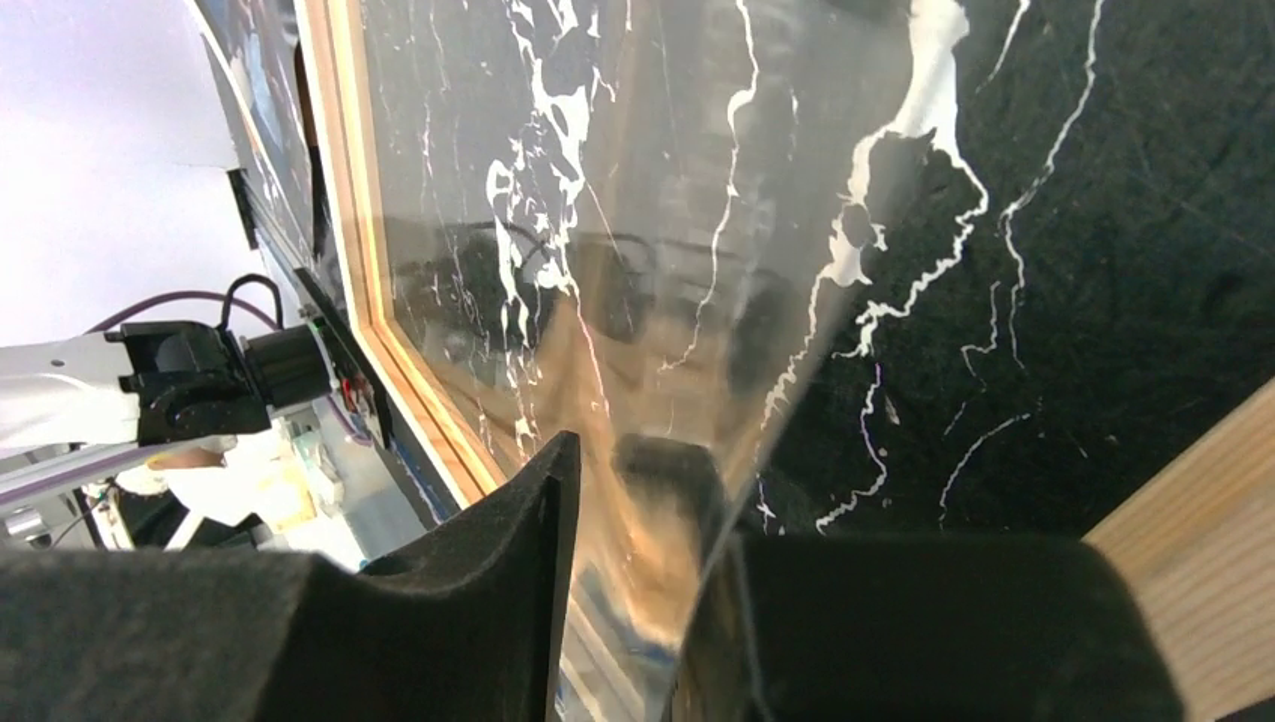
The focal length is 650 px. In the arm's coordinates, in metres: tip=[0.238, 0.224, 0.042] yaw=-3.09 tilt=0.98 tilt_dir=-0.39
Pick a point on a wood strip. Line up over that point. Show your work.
Wood strip: at (1184, 537)
Where the gripper would land: (701, 402)
Gap right in the image ≈ 0.096 m
Gap up in the image ≈ 0.030 m, after correcting for the viewing angle (in raw pixels, the point is below the landing spot)
Image right, in the arm's axes = (cos(yaw), sin(yaw)) = (cos(-3.09), sin(-3.09)) = (-0.999, -0.052)
Image up, in the arm's axes = (-sin(yaw), cos(yaw)) = (0.052, -0.999)
Move = gap right × image right + gap up × image up = 0.096 × (-0.999, -0.052) + 0.030 × (0.052, -0.999) = (-0.094, -0.035) m
New position = tip + move = (0.238, 0.224) + (-0.094, -0.035) = (0.144, 0.189) m
Length of the move = √((-0.094)² + (-0.035)²) = 0.100 m
Already lined up (within 0.02 m)? 0.100 ≥ 0.02, so no
